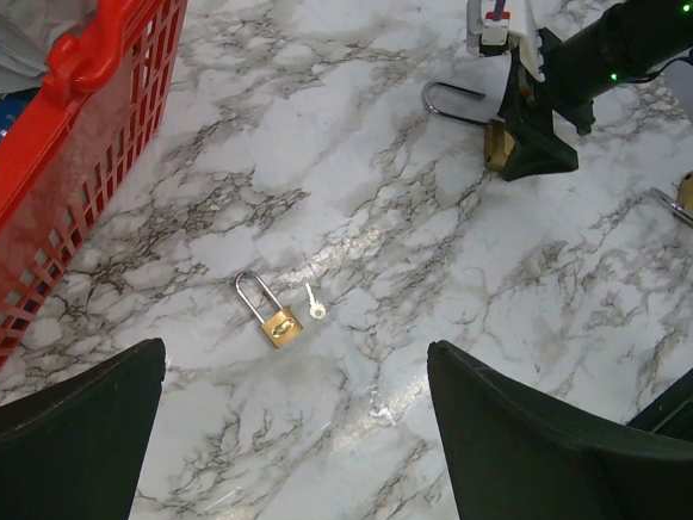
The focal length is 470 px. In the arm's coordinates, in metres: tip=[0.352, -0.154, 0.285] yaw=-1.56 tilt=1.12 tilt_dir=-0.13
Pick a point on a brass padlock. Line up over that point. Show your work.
Brass padlock: pixel (283, 327)
Going straight down, the gripper lands at: (217, 382)
Gap right in the image: about 0.055 m
Gap up in the image: about 0.047 m
Image right, in the arm's axes = (cos(yaw), sin(yaw)) = (cos(-1.56), sin(-1.56)) = (0.011, -1.000)
Image up, in the arm's axes = (-sin(yaw), cos(yaw)) = (1.000, 0.011)
Move = gap right * image right + gap up * image up = 0.055 * (0.011, -1.000) + 0.047 * (1.000, 0.011) = (0.048, -0.054) m
Goal = tip + move = (0.352, -0.154) + (0.048, -0.054) = (0.400, -0.208) m
Distance to move = sqrt(0.048^2 + (-0.054)^2) = 0.072 m
Already lined up (within 0.02 m)? 0.072 >= 0.02, so no
